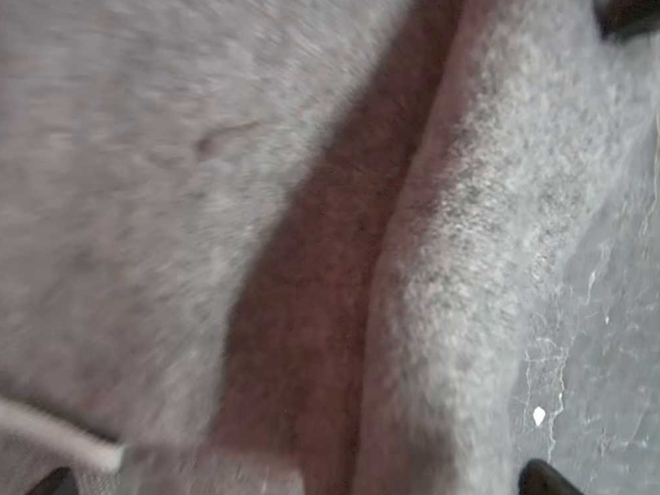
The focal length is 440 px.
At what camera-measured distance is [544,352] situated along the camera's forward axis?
21.5 centimetres

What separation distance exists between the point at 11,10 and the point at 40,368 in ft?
0.357

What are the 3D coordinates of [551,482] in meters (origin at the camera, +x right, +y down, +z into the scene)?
(0.042, 0.042, 0.090)

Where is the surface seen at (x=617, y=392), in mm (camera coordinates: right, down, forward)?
(142, 67, 234)

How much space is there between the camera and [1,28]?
0.123 metres

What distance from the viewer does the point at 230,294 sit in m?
0.163

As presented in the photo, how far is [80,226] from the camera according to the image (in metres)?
0.143

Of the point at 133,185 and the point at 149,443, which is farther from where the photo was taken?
the point at 149,443

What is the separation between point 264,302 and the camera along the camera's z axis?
0.168m

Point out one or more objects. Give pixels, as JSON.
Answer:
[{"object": "soft ridge", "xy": [447, 253]}]

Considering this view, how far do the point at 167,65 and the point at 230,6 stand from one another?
0.027 metres

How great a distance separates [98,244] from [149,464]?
0.278 ft

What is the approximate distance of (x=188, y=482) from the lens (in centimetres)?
17.8

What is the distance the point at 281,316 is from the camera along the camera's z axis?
17.1cm

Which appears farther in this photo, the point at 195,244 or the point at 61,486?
the point at 195,244

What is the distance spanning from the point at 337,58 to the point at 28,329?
13.7 centimetres

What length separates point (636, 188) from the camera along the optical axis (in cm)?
20.5

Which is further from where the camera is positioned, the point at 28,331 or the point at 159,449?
the point at 159,449
